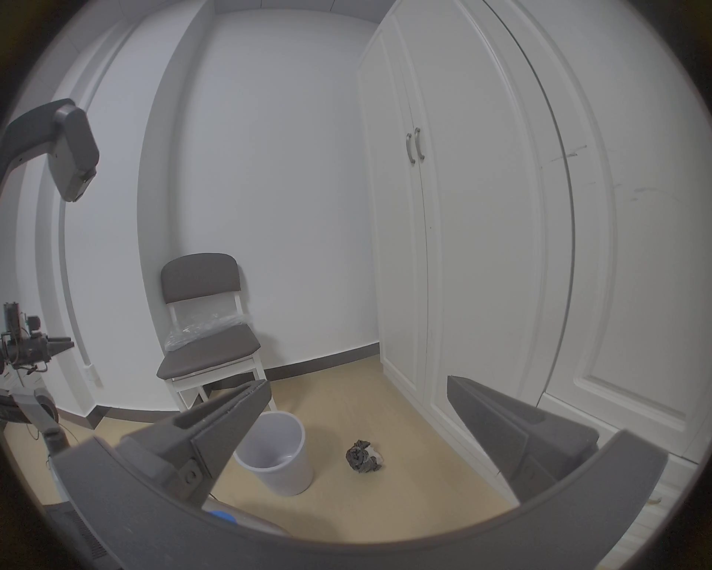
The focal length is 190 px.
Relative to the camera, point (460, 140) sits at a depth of 365 mm.
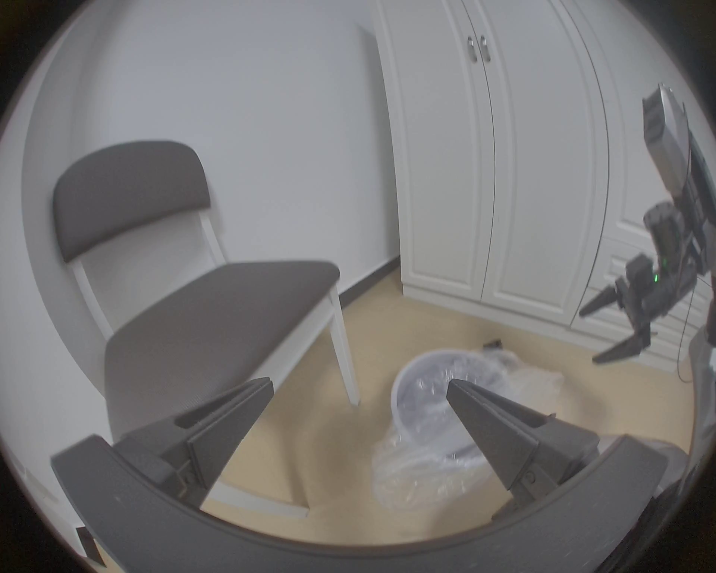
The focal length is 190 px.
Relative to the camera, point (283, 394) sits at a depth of 578 mm.
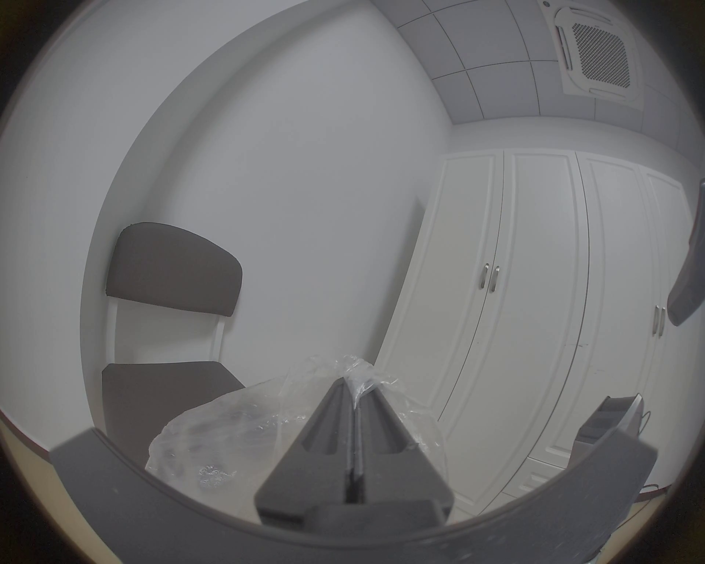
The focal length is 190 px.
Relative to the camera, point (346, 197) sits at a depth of 861 mm.
